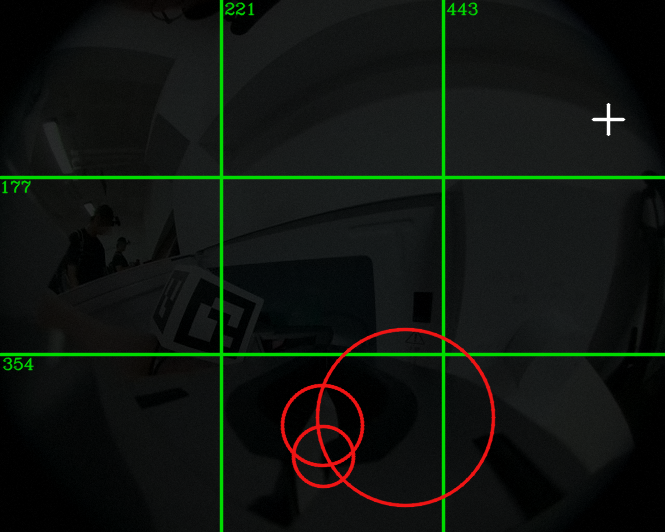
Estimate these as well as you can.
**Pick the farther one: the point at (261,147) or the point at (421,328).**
the point at (261,147)

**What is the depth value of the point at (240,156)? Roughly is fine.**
roughly 20 inches

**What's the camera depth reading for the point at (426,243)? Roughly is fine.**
roughly 3 inches

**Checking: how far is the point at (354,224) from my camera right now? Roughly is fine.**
roughly 4 inches

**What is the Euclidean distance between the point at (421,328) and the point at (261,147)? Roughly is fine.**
roughly 27 inches

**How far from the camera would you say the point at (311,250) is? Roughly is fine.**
roughly 5 inches

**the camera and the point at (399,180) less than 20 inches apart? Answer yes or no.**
yes

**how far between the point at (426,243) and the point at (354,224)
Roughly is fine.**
roughly 2 inches

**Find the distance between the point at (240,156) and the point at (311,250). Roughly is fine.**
roughly 27 inches

